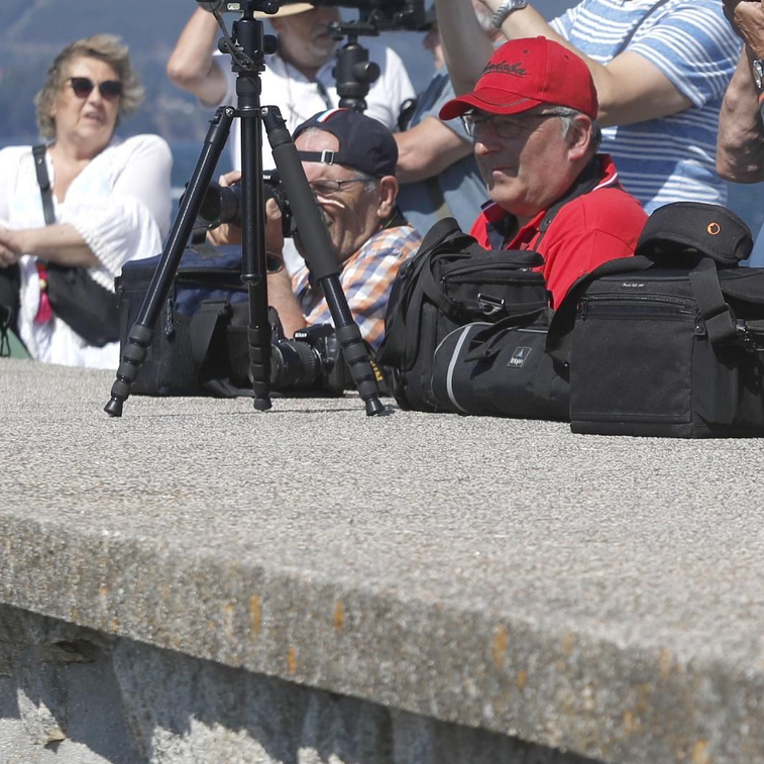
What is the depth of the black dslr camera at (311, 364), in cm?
1015.6
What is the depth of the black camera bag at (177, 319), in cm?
1018.0
